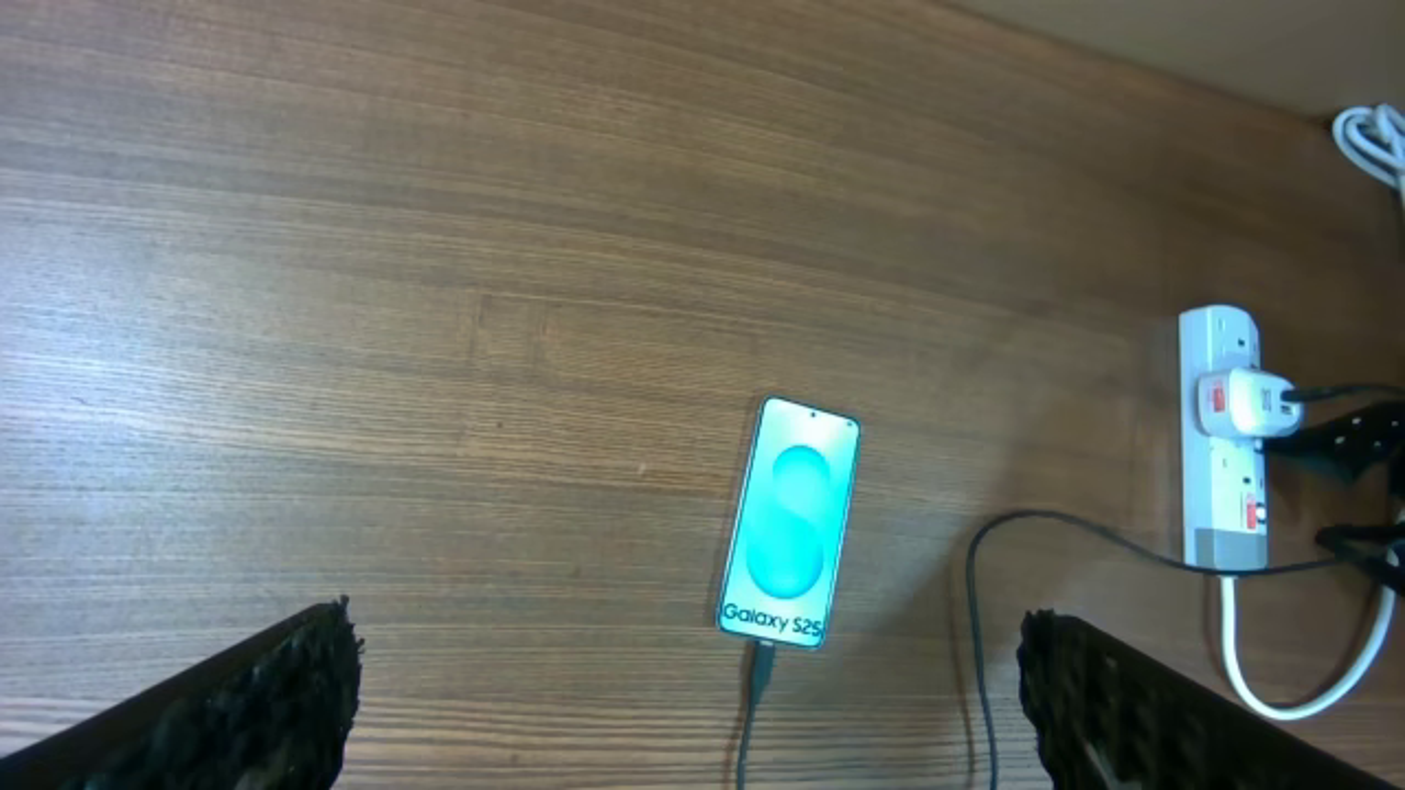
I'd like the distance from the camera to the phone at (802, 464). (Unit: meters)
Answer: 0.447 meters
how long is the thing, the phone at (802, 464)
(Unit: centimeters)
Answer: 14.3 centimeters
